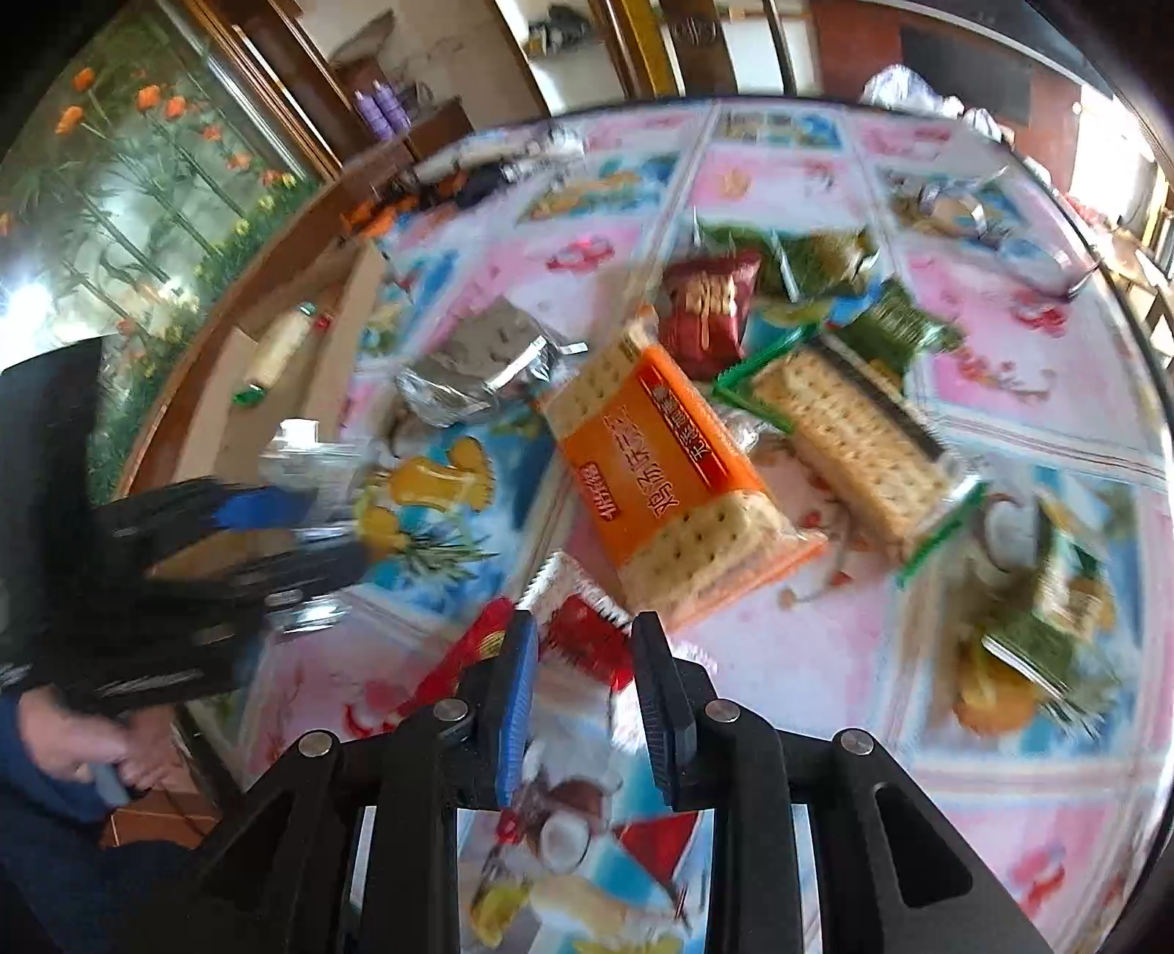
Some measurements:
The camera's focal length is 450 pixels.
**If a cloth were dragged sideways across the view toward the right, which would be the final one it met, the orange cracker pack located at (676, 478) or the green-trimmed cracker pack located at (858, 439)?**
the green-trimmed cracker pack

**A bar sliding in from the right side of the image would reach which one last, the green-trimmed cracker pack located at (858, 439) or the orange cracker pack located at (676, 478)?**
the orange cracker pack

